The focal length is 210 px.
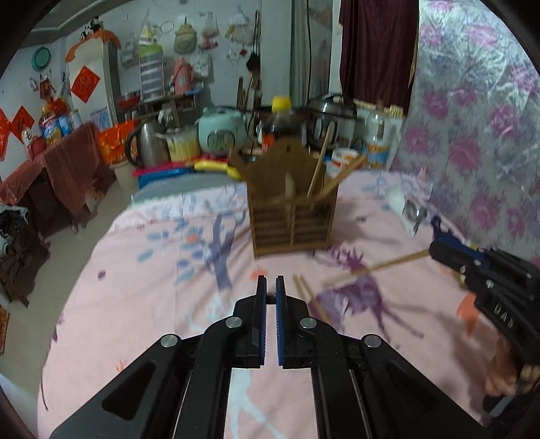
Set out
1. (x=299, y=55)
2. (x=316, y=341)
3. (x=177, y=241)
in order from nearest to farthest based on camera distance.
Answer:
(x=316, y=341)
(x=177, y=241)
(x=299, y=55)

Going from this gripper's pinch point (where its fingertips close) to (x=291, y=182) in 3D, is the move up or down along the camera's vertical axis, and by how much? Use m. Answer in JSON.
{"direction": "up", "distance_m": 0.111}

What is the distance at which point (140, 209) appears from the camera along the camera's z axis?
0.506 metres

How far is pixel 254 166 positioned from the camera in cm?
33.8

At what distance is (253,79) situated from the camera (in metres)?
1.769

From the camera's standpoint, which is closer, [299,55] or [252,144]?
[252,144]

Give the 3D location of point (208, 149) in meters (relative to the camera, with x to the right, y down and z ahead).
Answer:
(-0.267, -0.346, 0.817)

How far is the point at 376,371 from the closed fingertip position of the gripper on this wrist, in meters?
0.088

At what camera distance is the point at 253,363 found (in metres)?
0.068

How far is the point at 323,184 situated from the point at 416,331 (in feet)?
0.957

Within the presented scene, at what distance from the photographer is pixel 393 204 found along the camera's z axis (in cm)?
50.4

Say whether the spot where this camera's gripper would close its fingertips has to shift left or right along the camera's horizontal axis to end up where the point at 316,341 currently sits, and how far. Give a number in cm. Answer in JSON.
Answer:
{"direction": "right", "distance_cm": 1.7}

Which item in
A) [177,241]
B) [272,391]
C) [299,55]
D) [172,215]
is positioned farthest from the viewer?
[299,55]

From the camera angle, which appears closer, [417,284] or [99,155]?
[417,284]

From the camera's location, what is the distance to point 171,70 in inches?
57.10

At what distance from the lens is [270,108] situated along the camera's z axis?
859 millimetres

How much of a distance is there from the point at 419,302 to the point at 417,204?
380 mm

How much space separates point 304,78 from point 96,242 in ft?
8.015

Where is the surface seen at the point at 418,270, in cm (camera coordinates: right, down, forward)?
(28.5, 7.8, 32.3)

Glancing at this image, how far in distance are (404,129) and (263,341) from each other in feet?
2.741

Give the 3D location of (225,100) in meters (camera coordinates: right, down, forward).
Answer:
(-0.500, -1.442, 1.942)

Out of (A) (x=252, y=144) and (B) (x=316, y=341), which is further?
(A) (x=252, y=144)

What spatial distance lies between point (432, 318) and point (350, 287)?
0.525 ft

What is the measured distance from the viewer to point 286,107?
0.315 meters

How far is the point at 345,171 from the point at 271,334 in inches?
10.05

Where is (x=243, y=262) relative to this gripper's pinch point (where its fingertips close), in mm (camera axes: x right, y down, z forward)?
(-48, 22, 232)

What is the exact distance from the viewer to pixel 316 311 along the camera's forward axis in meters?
0.280
